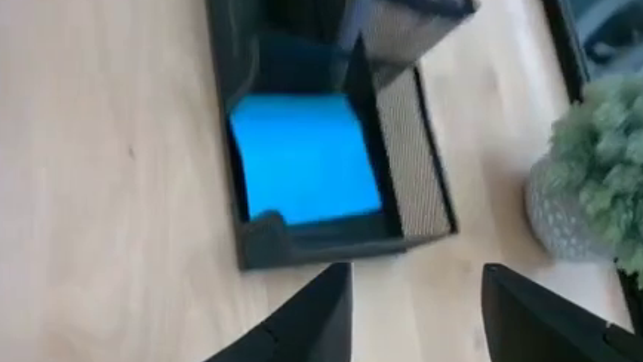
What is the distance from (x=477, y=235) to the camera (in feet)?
1.099

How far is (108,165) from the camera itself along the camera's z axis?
222 mm

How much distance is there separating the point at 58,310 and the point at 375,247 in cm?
13.7

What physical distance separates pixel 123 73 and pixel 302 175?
0.325 feet

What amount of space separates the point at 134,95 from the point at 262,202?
79 millimetres

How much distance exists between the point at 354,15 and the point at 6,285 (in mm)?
195

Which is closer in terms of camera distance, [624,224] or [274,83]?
[274,83]

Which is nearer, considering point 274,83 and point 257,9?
point 274,83

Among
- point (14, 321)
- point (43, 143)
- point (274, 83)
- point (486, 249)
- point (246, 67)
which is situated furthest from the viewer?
point (486, 249)

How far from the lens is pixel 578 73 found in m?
0.459

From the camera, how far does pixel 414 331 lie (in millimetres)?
280

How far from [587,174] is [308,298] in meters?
0.273

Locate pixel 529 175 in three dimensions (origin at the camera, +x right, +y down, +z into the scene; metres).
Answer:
(0.163, -0.004, 0.358)

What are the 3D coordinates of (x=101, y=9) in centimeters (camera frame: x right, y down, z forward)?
(-10.5, -8.2, 24.2)

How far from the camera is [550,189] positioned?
0.311 metres

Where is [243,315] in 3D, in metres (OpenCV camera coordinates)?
(-0.037, 0.065, 0.231)

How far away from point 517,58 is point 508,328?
1.336 ft

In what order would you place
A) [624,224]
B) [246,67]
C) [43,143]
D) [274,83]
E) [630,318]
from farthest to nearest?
[630,318] > [624,224] > [274,83] > [246,67] > [43,143]

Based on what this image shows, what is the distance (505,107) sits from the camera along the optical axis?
1.316ft

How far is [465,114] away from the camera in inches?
14.49

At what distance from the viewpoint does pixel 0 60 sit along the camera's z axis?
0.213 meters

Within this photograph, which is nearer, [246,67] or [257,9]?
[246,67]

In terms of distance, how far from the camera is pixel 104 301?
203 millimetres
